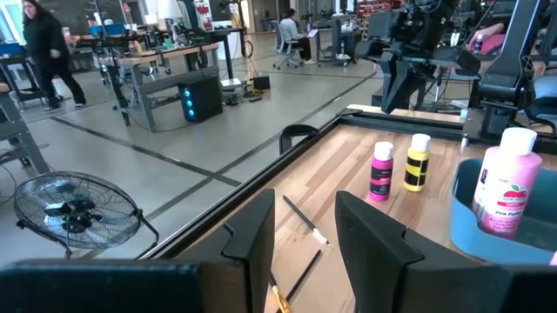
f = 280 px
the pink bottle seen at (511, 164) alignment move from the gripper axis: 24 centimeters to the right, then 5 centimeters down
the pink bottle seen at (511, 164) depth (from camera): 30 centimeters
